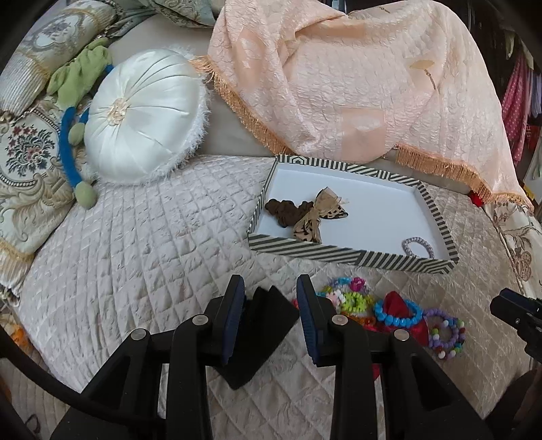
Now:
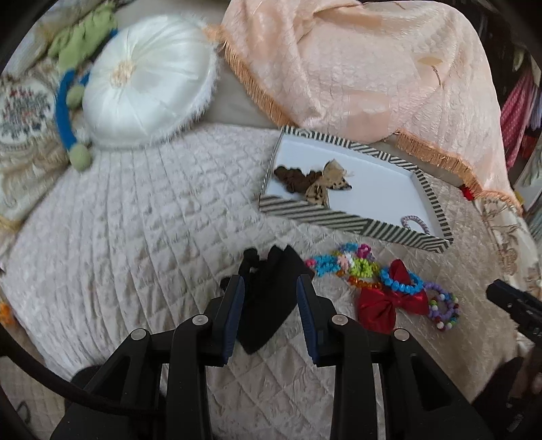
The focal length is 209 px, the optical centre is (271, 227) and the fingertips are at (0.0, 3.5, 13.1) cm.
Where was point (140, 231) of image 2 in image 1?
[139, 271]
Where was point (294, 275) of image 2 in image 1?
[279, 312]
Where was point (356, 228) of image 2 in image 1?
[350, 259]
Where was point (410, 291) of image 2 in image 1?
[406, 324]
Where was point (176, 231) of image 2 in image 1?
[172, 271]
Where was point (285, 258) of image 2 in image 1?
[269, 298]
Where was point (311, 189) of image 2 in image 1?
[300, 224]
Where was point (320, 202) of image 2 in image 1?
[310, 237]
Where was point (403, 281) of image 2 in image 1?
[399, 314]
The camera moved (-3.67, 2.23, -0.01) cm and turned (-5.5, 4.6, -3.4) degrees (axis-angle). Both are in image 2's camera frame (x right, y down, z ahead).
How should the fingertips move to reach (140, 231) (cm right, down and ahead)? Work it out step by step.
Same point in image 1: (139, 271)
Lens distortion: too large to triangulate
Depth by eye ≈ 24.4 cm
Right of the camera ≈ -17.8 cm
Down from the camera ≈ 0.6 cm
From the fingertips = (right, down, depth) - fingertips = (-17.8, 0.6, 24.4) - (0.0, 3.5, 13.1) = (-17.8, -2.9, 11.3) cm
Between the fingers? no
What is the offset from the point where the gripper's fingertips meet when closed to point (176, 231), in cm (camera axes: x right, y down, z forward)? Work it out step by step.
Same point in image 1: (172, 271)
Lens distortion: too large to triangulate
Depth by eye ≈ 25.4 cm
Right of the camera ≈ -12.4 cm
Down from the camera ≈ 0.5 cm
From the fingertips = (right, down, depth) - fingertips = (-12.4, 0.5, 25.4) - (0.0, 3.5, 13.1) = (-12.4, -3.0, 12.3) cm
Between the fingers? no
